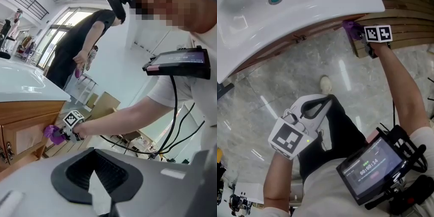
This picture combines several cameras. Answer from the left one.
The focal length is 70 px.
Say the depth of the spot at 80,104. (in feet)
Somewhere near 7.1 ft.
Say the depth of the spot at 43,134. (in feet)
Somewhere near 1.0 ft.
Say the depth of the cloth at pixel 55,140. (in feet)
Somewhere near 1.1 ft.
